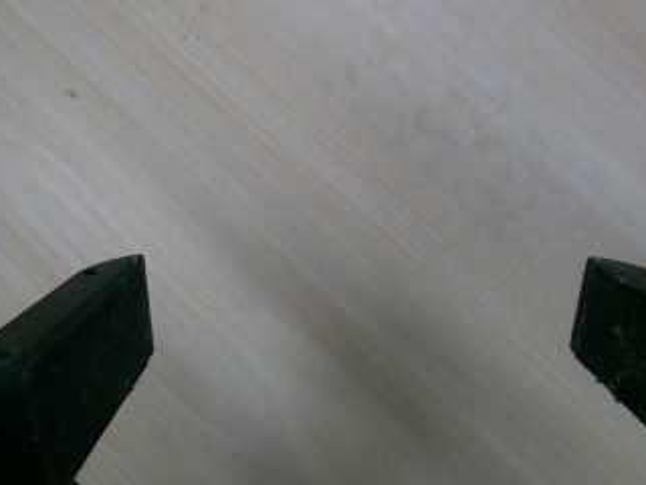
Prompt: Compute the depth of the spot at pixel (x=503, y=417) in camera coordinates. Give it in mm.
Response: 144 mm

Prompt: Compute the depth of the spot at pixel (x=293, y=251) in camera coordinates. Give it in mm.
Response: 151 mm

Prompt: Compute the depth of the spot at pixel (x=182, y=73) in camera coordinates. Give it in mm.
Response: 156 mm

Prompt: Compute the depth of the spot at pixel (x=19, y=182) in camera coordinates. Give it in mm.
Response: 158 mm

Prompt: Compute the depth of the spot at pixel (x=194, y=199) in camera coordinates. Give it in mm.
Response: 154 mm

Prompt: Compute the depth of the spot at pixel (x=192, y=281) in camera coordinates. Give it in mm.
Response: 153 mm

